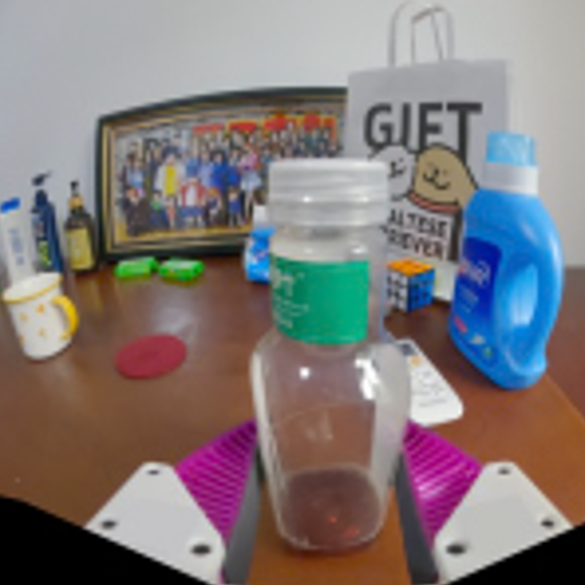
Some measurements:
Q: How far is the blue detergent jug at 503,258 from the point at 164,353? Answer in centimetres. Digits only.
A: 36.4
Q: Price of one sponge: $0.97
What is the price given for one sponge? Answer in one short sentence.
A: One sponge costs $0.97.
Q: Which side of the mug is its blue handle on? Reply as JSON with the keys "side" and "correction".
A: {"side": "right", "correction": "The mug's handle is yellow, not blue."}
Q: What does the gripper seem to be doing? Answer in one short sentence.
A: It seems to be gripping a clear bottle with a green label.
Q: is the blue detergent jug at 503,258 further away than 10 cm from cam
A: Yes
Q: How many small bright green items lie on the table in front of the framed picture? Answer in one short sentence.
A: There are two small bright green items.
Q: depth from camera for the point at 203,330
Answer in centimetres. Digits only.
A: 42.6
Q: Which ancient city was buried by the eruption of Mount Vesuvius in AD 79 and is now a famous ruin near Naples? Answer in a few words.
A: Pompeii
